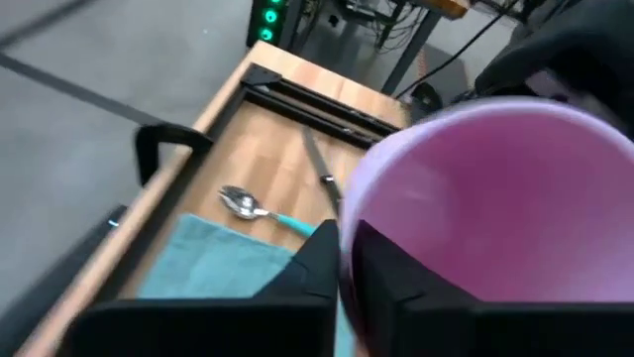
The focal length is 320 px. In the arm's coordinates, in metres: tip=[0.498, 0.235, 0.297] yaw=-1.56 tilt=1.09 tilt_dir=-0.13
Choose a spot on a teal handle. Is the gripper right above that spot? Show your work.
Teal handle: pixel (302, 227)
Where the gripper would land: (348, 236)
Offset right in the image ≈ 0.036 m (measured parallel to the ground, though from here the point appears left of the landing spot)
Offset up in the image ≈ 0.182 m
Image right, in the arm's axes = (cos(yaw), sin(yaw)) = (cos(-1.56), sin(-1.56)) = (0.011, -1.000)
Image up, in the arm's axes = (-sin(yaw), cos(yaw)) = (1.000, 0.011)
Move = offset right × image right + offset up × image up = 0.036 × (0.011, -1.000) + 0.182 × (1.000, 0.011) = (0.182, -0.034) m
Target = tip + move = (0.498, 0.235) + (0.182, -0.034) = (0.680, 0.201) m
Length of the move = √(0.182² + (-0.034)²) = 0.185 m
Lined up (within 0.02 m)? 0.185 ≥ 0.02, so no
